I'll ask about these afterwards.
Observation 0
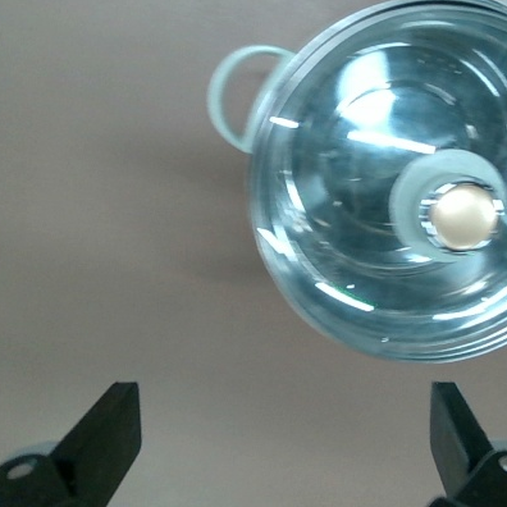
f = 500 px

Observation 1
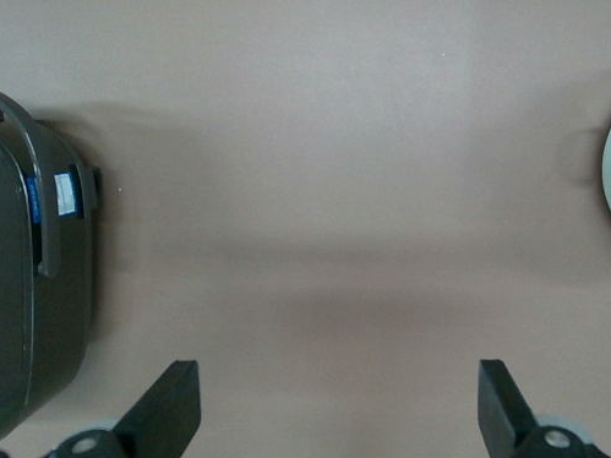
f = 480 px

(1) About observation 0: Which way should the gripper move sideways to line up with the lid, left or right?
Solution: right
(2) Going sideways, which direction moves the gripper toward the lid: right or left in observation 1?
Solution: left
